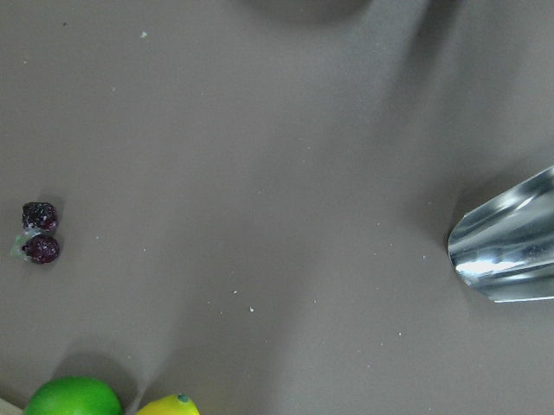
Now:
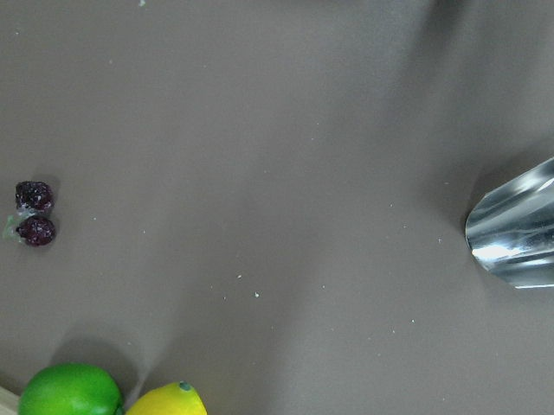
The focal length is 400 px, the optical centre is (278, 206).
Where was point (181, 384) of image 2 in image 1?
[179, 396]
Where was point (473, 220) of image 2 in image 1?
[455, 237]
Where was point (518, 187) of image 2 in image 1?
[498, 205]
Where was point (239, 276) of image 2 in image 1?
[235, 291]
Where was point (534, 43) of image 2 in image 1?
[509, 73]
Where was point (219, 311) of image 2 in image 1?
[215, 326]
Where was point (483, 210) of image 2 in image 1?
[464, 228]
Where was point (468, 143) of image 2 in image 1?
[450, 165]
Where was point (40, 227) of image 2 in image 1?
[45, 246]
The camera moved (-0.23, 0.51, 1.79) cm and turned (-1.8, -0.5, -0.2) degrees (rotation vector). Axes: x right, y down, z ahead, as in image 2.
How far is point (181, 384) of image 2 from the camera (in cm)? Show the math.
Same point in image 1: (179, 396)
Lens distortion: small
With the camera's turn undone = (179, 396) rotated by (1.8, 0.5, 0.2) degrees = (183, 380)
Shift in y = 380 − 384 = -4 px, too small to triangulate
Depth ≈ 28.5 cm
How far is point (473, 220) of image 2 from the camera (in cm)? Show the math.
Same point in image 1: (455, 237)
Lens distortion: small
With the camera's turn undone = (455, 237) rotated by (1.8, 0.5, 0.2) degrees = (459, 225)
Shift in x = 459 − 473 = -14 px
Pixels from centre = 459 − 278 = 181 px
Depth = (focal length × move right − pixels from centre × move ahead) ÷ shift = (400 × (-0.23) − 181 × 1.79) ÷ (-14) = (-92 − 323.99) ÷ (-14) = -415.99 ÷ (-14) = 29.7 cm
